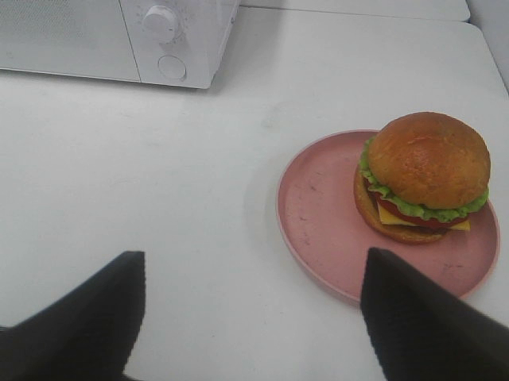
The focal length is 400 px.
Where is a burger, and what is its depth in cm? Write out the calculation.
Location: (423, 171)
Edge pixels: (416, 243), (427, 112)
Size in pixels = sqrt((427 - 416)^2 + (243 - 112)^2) = 131 px
Actual size: about 12.1 cm
Distance = focal length * actual size / size in pixels = 400 * 12.1 / 131 = 36.9 cm
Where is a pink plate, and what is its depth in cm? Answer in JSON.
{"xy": [328, 236], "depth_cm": 39.8}
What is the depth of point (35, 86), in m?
0.543
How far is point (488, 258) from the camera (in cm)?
36.7
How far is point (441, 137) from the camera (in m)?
0.342
